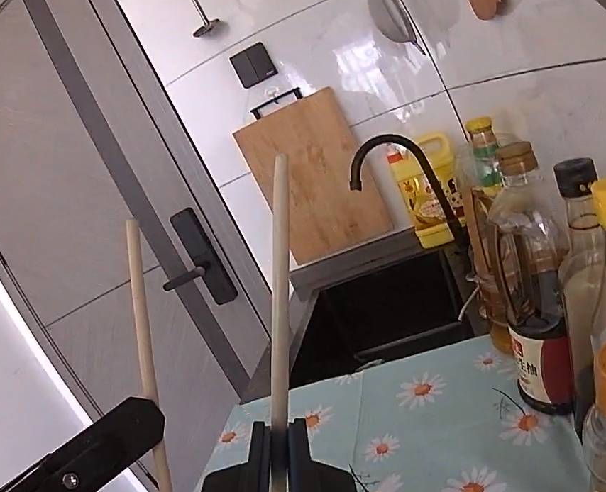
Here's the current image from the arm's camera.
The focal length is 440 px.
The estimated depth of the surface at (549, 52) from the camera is 0.305 m.
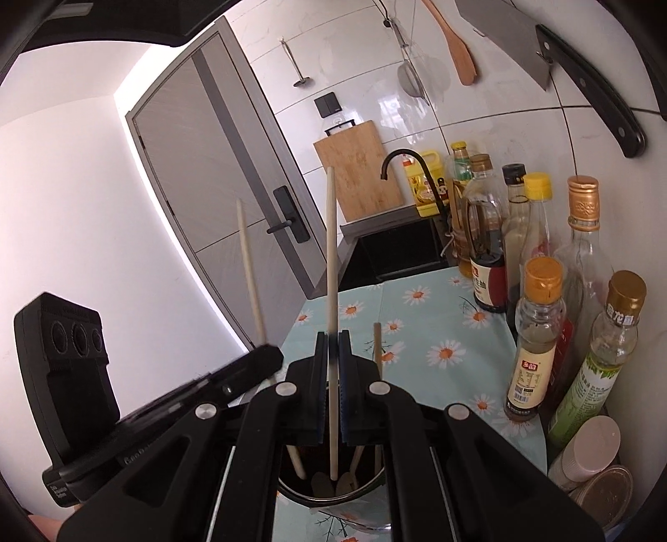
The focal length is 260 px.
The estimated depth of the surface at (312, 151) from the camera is 0.970 m.
